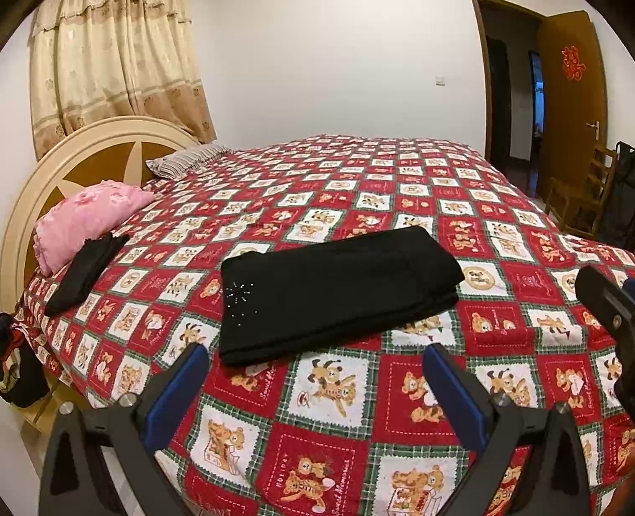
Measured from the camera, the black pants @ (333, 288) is 30.2cm away.
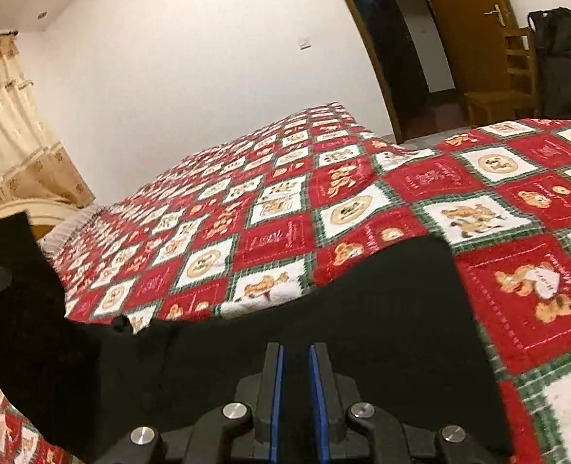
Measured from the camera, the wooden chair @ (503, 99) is 124.0cm away.
